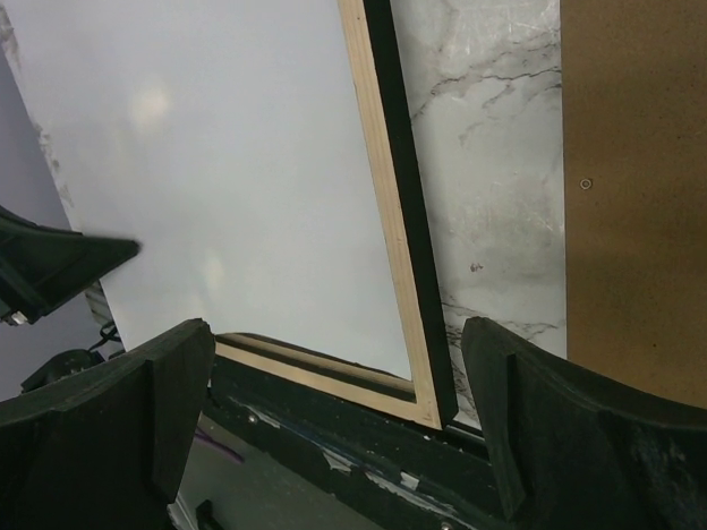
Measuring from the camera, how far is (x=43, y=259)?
0.350 meters

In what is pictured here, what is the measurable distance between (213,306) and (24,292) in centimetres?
15.6

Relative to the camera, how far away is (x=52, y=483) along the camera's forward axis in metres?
0.070

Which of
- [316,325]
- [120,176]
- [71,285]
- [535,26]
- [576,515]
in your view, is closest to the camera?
[576,515]

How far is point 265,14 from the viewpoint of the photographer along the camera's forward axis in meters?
0.264

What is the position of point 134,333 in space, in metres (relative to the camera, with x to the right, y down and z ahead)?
(-0.316, 0.099, 0.637)

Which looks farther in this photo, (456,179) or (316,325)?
(316,325)

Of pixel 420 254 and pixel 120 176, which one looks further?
pixel 120 176

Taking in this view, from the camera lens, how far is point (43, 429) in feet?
0.223

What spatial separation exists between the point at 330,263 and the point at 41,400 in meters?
0.230

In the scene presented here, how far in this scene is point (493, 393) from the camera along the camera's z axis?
4.70 inches

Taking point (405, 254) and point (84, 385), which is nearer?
point (84, 385)

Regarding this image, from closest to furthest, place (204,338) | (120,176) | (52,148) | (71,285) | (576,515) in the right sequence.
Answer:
(576,515) → (204,338) → (71,285) → (120,176) → (52,148)

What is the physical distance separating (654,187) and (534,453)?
0.401ft

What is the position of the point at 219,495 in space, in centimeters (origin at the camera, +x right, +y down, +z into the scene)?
(-20.5, 35.2, 67.2)

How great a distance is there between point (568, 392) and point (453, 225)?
155 millimetres

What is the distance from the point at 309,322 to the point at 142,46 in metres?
0.268

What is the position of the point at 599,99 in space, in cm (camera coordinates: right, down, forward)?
(9.2, -6.2, 16.4)

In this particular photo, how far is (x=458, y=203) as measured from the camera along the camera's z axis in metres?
0.224

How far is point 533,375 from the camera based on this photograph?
92 millimetres

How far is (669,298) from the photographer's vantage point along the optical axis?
0.171 metres

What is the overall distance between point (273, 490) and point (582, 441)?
1.708 ft

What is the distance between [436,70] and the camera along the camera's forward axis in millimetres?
206
